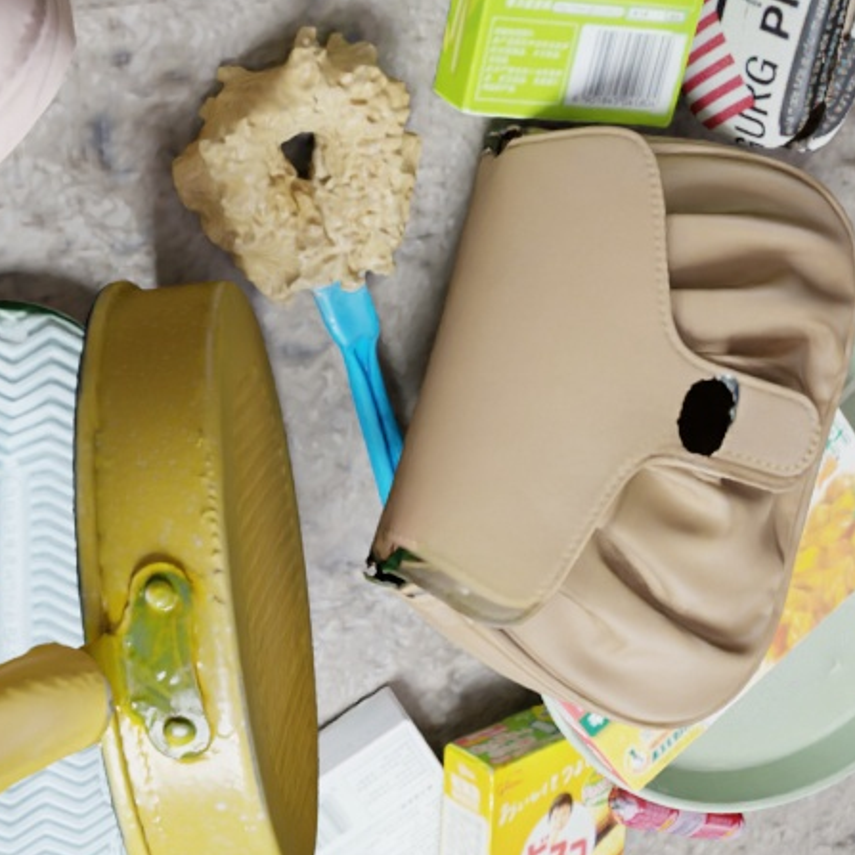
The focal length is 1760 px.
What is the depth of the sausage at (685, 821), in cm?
78.3
